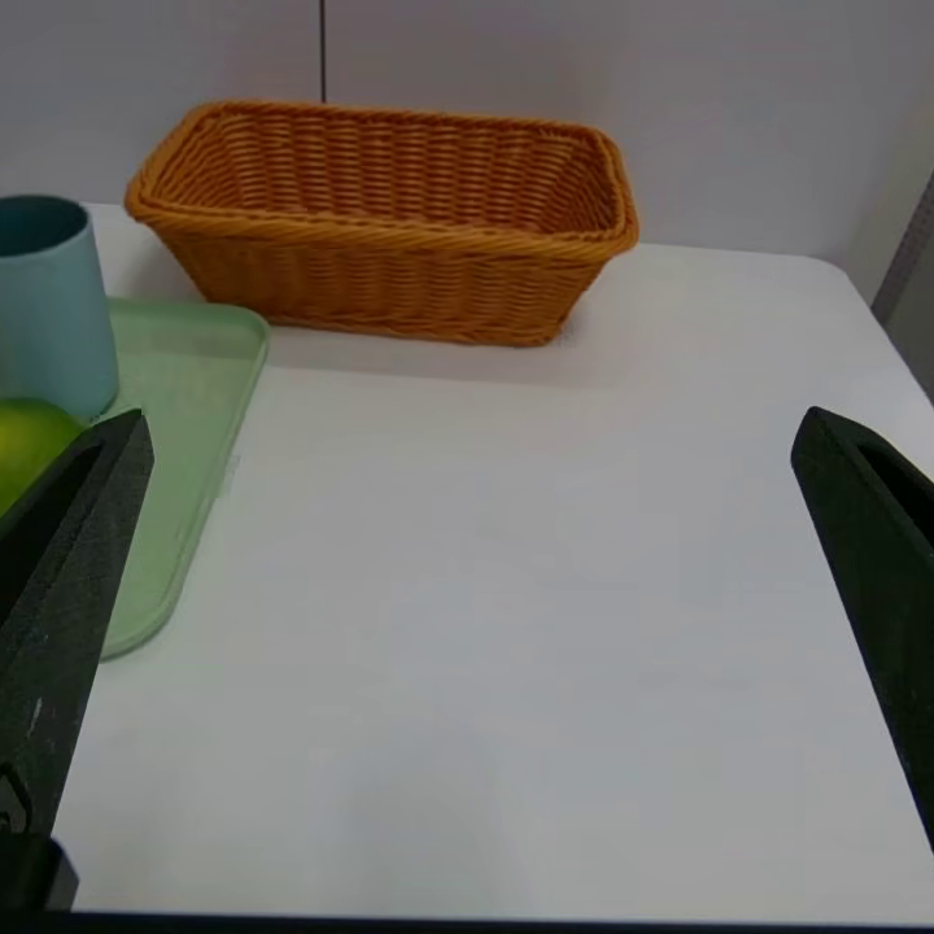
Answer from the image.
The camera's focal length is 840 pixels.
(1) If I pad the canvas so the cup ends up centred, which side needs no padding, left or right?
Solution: right
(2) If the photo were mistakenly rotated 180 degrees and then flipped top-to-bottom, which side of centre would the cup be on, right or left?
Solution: right
